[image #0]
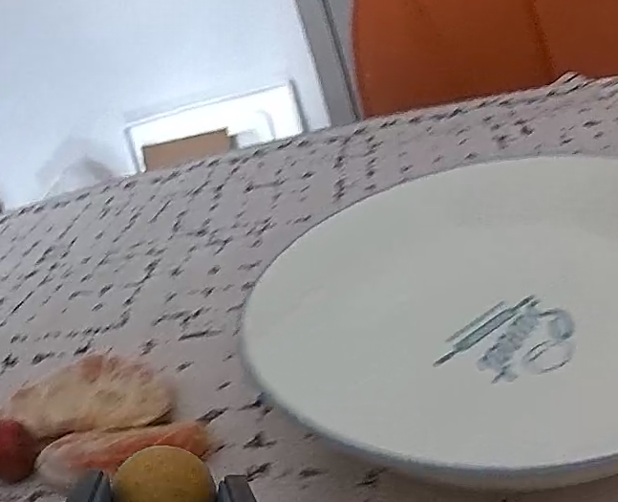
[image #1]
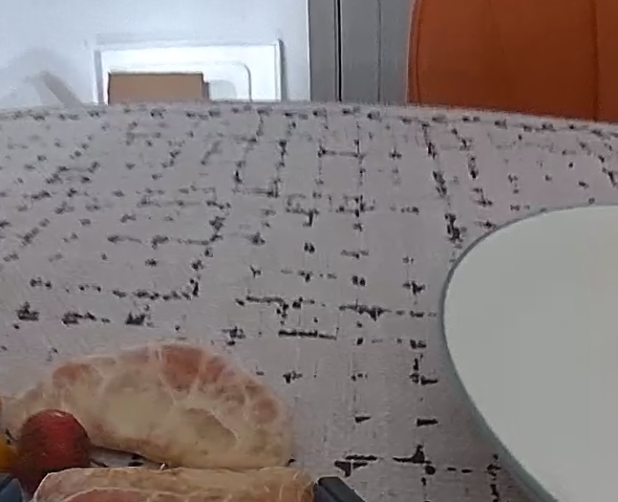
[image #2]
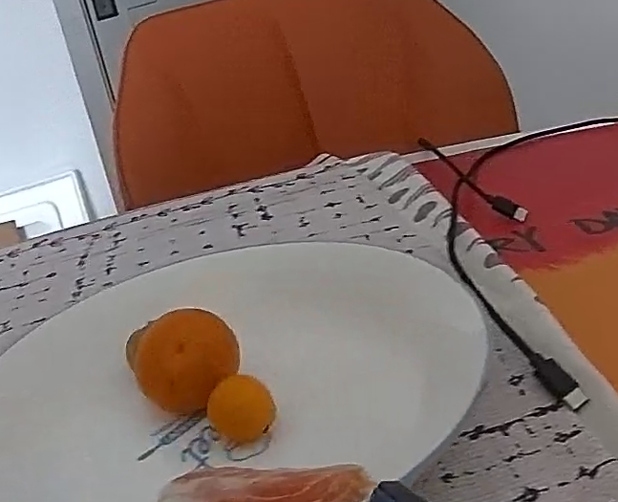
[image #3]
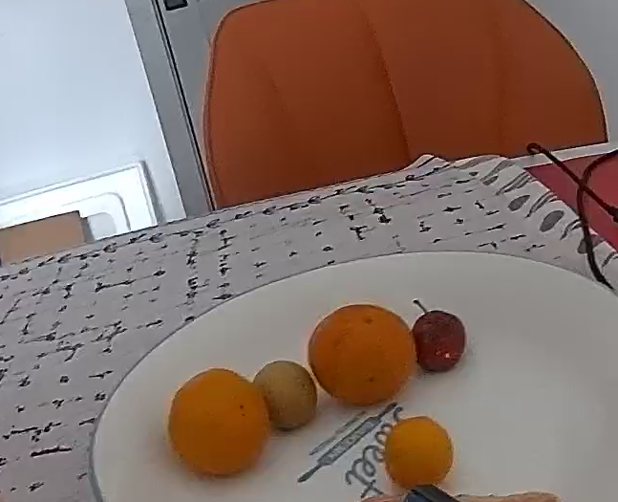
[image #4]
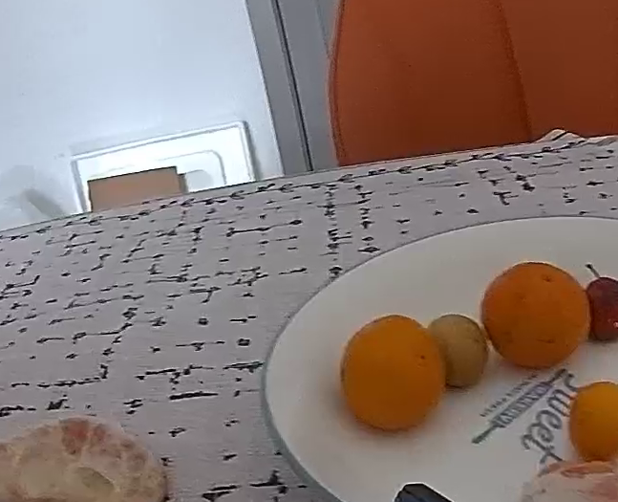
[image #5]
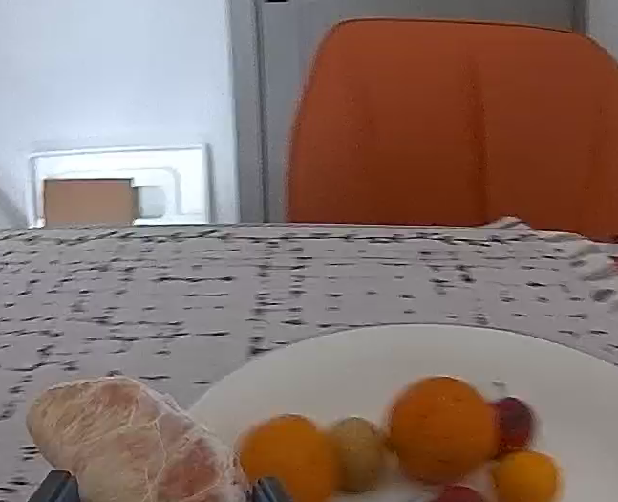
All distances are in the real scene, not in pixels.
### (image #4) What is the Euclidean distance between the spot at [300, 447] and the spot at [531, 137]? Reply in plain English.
As the crow flies, the spot at [300, 447] to the spot at [531, 137] is 26.9 inches.

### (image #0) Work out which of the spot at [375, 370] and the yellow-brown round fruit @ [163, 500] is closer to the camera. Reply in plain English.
Comparing the spot at [375, 370] and the yellow-brown round fruit @ [163, 500], the smaller distance from the camera belongs to the yellow-brown round fruit @ [163, 500].

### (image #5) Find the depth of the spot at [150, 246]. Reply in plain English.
The estimated depth of the spot at [150, 246] from the camera is 20.4 inches.

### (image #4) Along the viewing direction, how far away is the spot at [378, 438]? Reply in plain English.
Measured from the camera, the spot at [378, 438] is 9.4 inches away.

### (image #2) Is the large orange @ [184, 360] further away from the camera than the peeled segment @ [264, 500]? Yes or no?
yes

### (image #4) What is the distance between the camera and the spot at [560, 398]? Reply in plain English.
The distance from the camera to the spot at [560, 398] comes out to 9.8 inches.

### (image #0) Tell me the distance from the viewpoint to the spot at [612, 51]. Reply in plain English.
Seen from the camera, the spot at [612, 51] lies at a depth of 30.2 inches.

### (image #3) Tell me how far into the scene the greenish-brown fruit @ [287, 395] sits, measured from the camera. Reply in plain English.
The estimated depth of the greenish-brown fruit @ [287, 395] from the camera is 10.6 inches.

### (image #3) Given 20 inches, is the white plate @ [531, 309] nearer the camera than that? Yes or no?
yes

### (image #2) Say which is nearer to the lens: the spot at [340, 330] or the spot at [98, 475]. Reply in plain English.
Of the spot at [340, 330] and the spot at [98, 475], the one in front from the camera's view is the spot at [98, 475].

